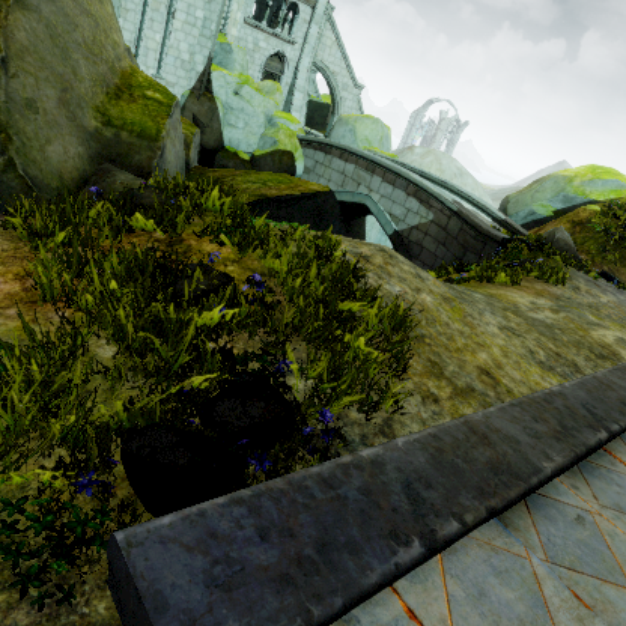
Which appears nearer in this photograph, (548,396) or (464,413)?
(464,413)

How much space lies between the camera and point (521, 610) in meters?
2.50

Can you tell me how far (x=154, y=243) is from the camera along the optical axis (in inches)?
206

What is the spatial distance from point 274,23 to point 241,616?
1336 inches

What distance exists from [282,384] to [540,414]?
96.9 inches

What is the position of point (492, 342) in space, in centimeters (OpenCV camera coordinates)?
(229, 37, 615)

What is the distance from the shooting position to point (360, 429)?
3.70 metres

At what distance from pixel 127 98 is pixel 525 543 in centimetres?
823

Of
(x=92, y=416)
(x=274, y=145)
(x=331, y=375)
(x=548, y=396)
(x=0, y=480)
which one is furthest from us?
(x=274, y=145)

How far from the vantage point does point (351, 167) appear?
20.0 m

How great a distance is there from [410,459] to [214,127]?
2129 centimetres

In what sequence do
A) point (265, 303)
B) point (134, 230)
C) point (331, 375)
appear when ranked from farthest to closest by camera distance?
point (134, 230) → point (265, 303) → point (331, 375)

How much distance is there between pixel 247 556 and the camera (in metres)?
2.12

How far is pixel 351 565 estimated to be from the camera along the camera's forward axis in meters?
2.26

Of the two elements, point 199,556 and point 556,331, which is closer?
point 199,556

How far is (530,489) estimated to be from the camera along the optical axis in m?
3.37

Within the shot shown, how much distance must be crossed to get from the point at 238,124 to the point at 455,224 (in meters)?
11.2

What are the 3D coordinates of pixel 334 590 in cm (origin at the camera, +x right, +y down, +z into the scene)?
(10, 122, 212)

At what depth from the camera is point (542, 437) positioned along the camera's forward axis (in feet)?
13.3

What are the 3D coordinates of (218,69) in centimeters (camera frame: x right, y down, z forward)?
(-414, -1069, 2120)

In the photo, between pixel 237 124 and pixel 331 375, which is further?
pixel 237 124

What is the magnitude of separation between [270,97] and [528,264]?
15.3 metres

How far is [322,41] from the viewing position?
27838 millimetres
